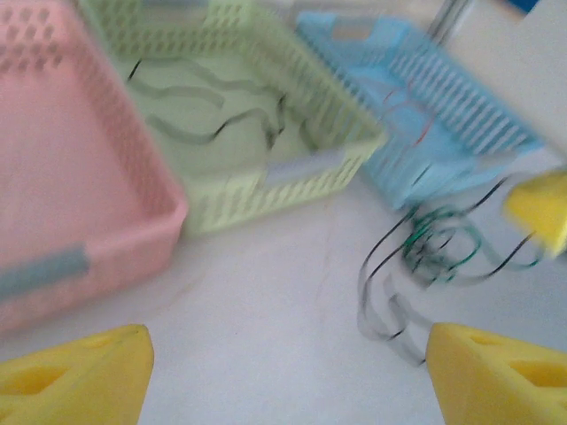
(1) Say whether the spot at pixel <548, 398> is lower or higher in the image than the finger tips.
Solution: The spot at pixel <548, 398> is lower in the image.
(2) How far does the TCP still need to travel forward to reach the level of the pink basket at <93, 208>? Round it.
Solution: Ignoring sideways offset, the pink basket at <93, 208> is ahead of the fingertips along the approach axis by 20 centimetres.
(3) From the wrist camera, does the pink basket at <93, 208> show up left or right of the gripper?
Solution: Relative to my fingers, the pink basket at <93, 208> is on my left.
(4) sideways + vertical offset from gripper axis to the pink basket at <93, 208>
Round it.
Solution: To line the gripper up with the pink basket at <93, 208> in its own frame, it should move 17 centimetres to the left and 5 centimetres down.
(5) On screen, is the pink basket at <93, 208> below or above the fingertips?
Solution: The pink basket at <93, 208> appears above the fingertips in the picture.
